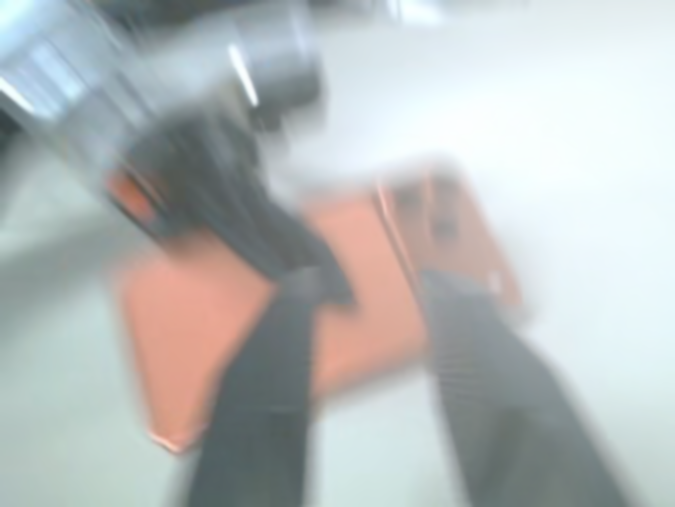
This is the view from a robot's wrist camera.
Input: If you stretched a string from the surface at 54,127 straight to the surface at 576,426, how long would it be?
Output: Approx. 19.4 cm
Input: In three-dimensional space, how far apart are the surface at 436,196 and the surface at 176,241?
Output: Approx. 11.4 cm
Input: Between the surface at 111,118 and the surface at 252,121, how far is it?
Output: Approx. 5.6 cm
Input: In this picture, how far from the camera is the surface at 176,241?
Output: Approx. 17.9 cm
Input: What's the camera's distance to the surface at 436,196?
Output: Approx. 18.0 cm
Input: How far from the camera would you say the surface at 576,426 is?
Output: Approx. 5.9 cm
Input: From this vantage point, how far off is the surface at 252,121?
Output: Approx. 17.9 cm
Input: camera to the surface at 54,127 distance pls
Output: Approx. 16.3 cm
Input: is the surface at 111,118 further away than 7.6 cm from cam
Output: Yes
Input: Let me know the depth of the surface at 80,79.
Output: Approx. 16.2 cm
